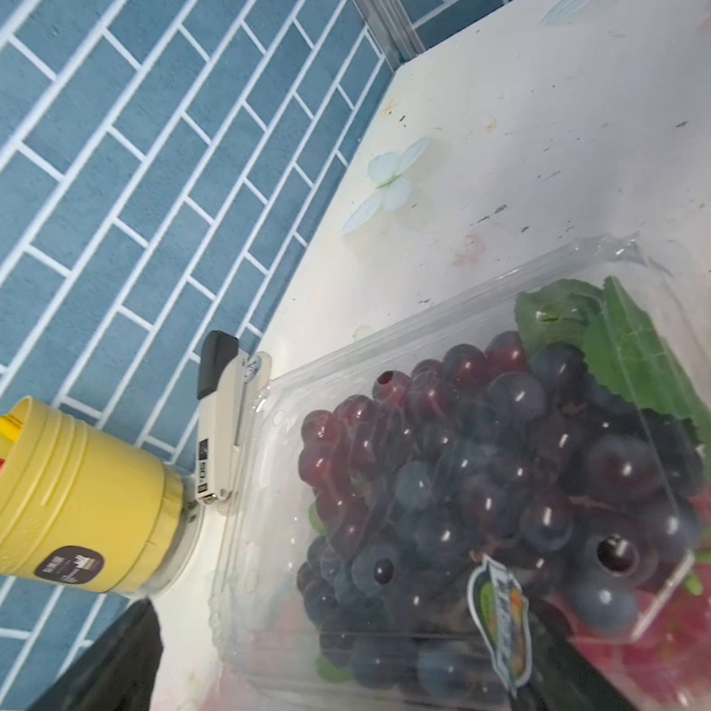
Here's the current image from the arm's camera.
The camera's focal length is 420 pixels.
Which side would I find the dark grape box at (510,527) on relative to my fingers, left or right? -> right
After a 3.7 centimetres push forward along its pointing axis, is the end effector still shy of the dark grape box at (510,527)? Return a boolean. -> false
